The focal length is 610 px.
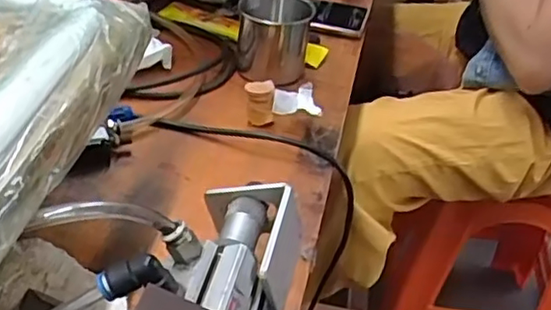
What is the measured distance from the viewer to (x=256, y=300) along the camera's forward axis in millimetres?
304

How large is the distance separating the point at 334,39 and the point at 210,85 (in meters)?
0.182

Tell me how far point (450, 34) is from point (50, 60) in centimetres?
92.1

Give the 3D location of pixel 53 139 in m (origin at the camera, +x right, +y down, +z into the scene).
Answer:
(-0.106, -0.007, 0.287)

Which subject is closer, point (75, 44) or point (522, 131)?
point (75, 44)

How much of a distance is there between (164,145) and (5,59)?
20.9 cm

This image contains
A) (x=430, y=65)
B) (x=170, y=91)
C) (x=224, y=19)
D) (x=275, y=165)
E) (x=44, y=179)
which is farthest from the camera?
(x=430, y=65)

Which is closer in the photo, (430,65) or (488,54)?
(488,54)

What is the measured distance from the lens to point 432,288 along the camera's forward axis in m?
1.132

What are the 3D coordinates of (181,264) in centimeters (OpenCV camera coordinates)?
(-4.6, 5.4, 29.6)

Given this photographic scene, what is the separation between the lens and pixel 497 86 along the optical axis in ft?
2.756

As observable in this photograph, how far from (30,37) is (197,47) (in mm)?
345

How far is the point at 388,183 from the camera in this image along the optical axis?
29.96 inches

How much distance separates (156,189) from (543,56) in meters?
0.503

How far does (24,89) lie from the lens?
11.54 inches

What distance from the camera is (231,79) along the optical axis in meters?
0.628

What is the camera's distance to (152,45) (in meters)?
0.642

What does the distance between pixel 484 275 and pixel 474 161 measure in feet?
2.440

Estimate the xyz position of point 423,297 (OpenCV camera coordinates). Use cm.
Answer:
(27.2, 26.6, 114.5)

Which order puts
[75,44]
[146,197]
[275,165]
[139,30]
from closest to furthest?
[75,44]
[139,30]
[146,197]
[275,165]

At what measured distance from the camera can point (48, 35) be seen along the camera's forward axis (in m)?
0.340

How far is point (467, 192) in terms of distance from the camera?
2.848 feet

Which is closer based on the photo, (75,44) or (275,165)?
(75,44)
